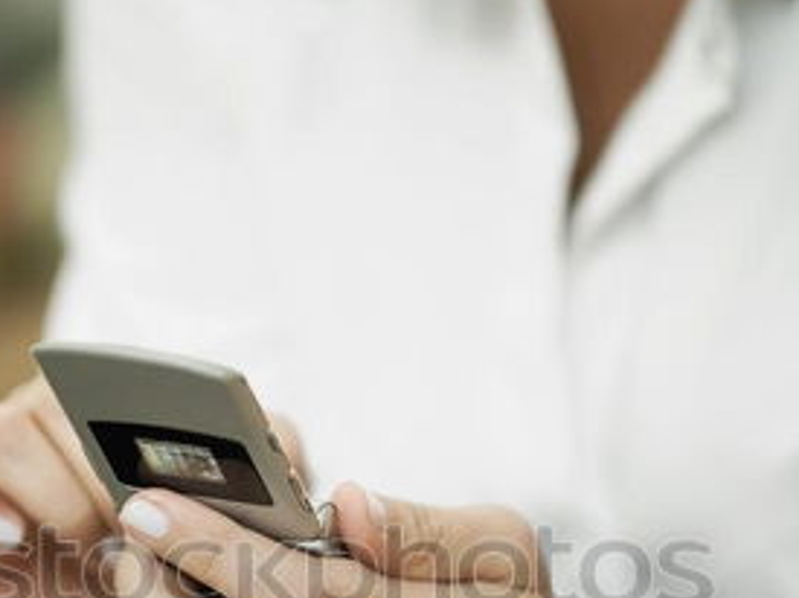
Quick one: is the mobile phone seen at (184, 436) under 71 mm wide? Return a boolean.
true
